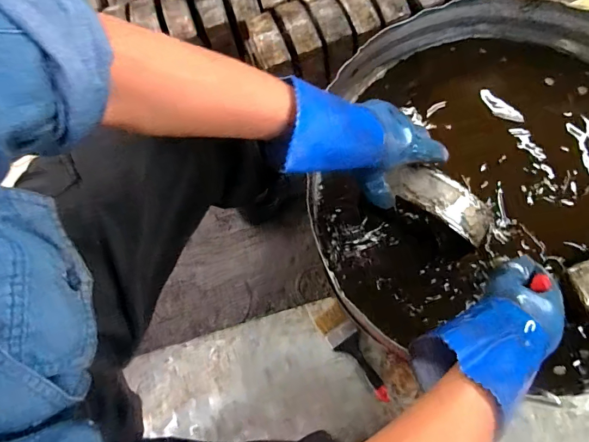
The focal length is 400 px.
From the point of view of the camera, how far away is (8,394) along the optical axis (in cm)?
24.5

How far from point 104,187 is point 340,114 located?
0.26m

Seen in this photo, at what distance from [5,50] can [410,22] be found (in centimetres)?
53.8

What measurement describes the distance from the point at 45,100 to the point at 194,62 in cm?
11.9

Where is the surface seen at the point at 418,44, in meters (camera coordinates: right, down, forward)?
(0.218, -0.308, 0.664)

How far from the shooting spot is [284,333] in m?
0.86

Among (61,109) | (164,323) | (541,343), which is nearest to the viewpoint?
(61,109)

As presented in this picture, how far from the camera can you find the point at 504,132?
61.2cm

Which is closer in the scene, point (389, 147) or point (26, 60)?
point (26, 60)

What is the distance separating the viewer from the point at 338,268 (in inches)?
23.40

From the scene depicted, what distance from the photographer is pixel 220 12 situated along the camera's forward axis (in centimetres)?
103.1

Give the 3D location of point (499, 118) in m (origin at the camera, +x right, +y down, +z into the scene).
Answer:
(0.341, -0.169, 0.619)

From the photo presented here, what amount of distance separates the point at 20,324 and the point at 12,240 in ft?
0.17

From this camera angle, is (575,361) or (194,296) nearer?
(575,361)

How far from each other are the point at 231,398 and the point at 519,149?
2.378 ft

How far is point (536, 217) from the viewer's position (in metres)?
0.56

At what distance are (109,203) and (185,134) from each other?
0.399 ft

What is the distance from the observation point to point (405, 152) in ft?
1.52

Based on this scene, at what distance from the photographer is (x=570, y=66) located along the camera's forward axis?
0.62m

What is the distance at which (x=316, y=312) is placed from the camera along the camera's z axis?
0.86 metres

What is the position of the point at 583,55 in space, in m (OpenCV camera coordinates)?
(0.484, -0.277, 0.609)

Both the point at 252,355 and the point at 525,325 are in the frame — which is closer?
the point at 525,325

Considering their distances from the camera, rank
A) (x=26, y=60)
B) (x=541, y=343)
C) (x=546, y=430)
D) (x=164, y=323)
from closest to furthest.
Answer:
1. (x=26, y=60)
2. (x=541, y=343)
3. (x=546, y=430)
4. (x=164, y=323)
